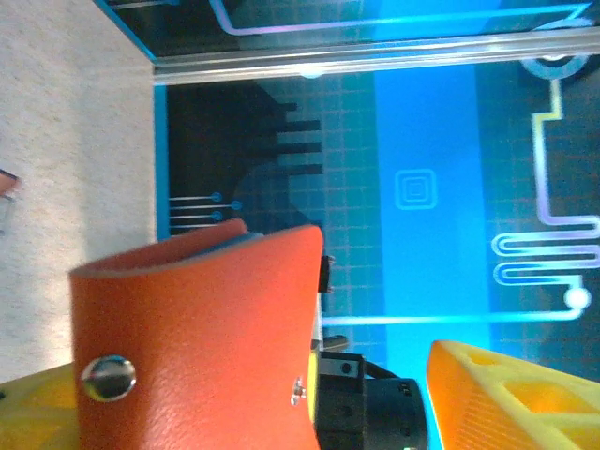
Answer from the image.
What distance separates the point at [404, 42] from the camera? Measure in centimetres. Round it. Answer: Roughly 67 cm from the viewpoint.
Camera-wise, the point at [516, 76] or the point at [54, 287], which is closer? Answer: The point at [54, 287] is closer.
What distance separates the point at [347, 115] from the camera? Measure in centimetres. Round it. Answer: 71 cm from the camera.
Report the depth difference of the point at [575, 161] with respect to the point at [18, 145]. Measure in centimetres. Round it. Answer: The gap is 32 cm.
Judging from the image, how far is the point at [575, 161] from the point at [18, 145]? Measure in centimetres. Round it. Answer: Approximately 85 cm.
Guess how far the point at [90, 432] is from the lens. Measure in centimetres. Round it. Answer: Around 5 cm.
